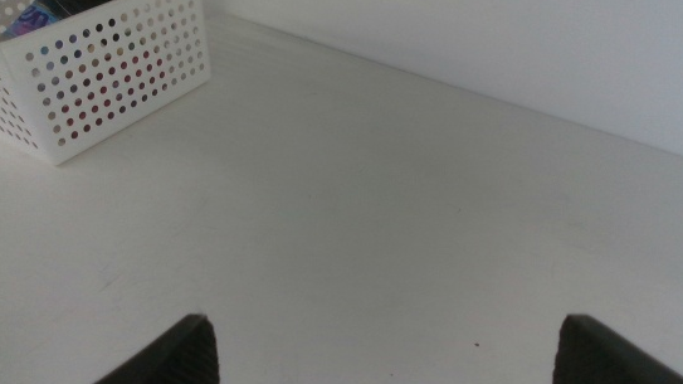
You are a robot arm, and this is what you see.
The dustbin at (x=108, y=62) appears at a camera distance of 0.61 m.
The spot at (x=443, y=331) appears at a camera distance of 0.44 m.
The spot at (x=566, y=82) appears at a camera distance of 0.65 m.
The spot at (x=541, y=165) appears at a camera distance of 0.60 m.
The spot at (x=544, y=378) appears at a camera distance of 0.40 m.
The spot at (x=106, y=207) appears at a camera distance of 0.56 m.
